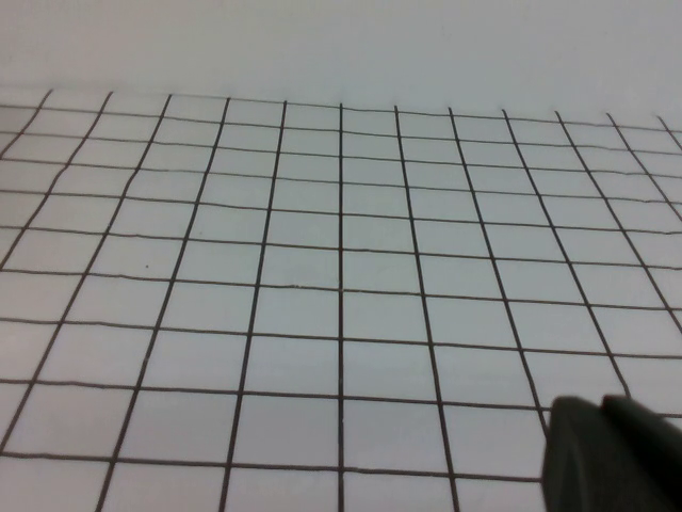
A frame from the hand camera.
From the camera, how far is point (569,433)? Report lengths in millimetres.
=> 104
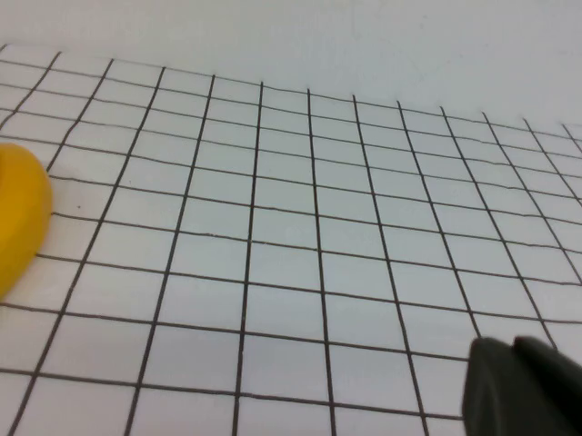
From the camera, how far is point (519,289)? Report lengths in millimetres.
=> 426
